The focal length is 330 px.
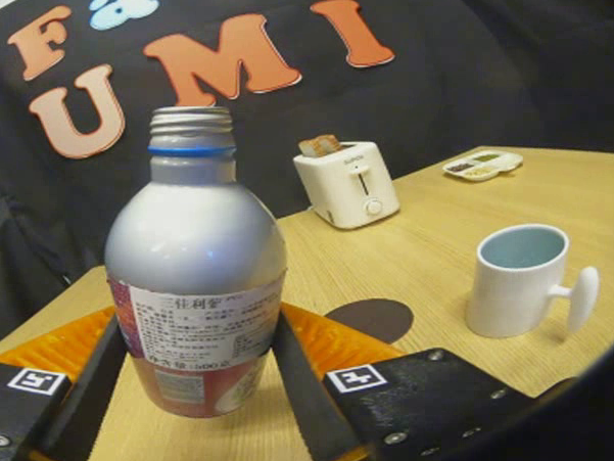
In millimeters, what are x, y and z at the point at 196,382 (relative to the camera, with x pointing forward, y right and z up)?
(113, -36, -69)

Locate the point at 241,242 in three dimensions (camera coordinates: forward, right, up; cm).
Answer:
(9.9, -1.9, -0.4)

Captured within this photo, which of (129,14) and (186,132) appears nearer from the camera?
(186,132)

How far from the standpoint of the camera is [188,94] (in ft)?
2.264

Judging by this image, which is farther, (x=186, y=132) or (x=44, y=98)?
(x=44, y=98)

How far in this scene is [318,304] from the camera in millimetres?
370

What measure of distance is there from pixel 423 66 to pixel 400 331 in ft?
2.508

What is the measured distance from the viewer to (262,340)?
12.2cm

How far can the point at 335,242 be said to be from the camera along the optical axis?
52.1 cm

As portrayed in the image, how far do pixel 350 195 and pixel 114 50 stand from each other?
27.16 inches

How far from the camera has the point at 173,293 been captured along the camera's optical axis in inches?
3.61

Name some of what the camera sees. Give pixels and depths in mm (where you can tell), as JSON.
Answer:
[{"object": "small white tray", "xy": [483, 164]}, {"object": "silver aluminium bottle", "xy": [195, 259], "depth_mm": 91}, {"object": "dark brown round coaster", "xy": [370, 317], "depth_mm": 313}, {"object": "white cup", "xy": [522, 280]}, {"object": "wooden table", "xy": [445, 239], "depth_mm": 412}, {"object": "white toaster", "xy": [346, 183], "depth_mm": 508}]

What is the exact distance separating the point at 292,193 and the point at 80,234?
0.615 meters

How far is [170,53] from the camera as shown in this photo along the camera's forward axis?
0.642m

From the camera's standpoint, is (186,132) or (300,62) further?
(300,62)

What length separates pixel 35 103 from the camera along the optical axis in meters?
0.611

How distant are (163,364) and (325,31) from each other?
0.836 meters

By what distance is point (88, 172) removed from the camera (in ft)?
2.382
